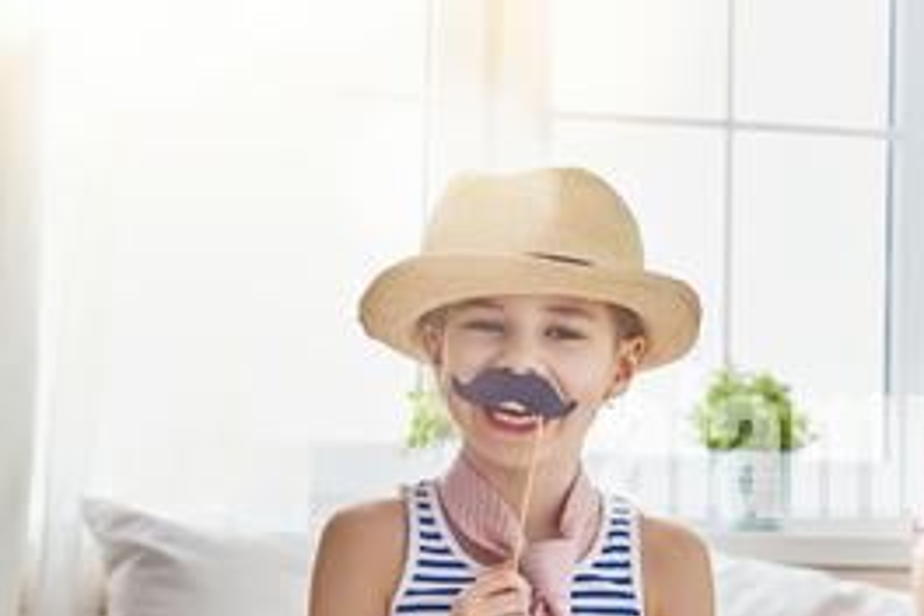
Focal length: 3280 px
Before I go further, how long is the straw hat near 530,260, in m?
0.302
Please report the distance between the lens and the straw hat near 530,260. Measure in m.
3.120
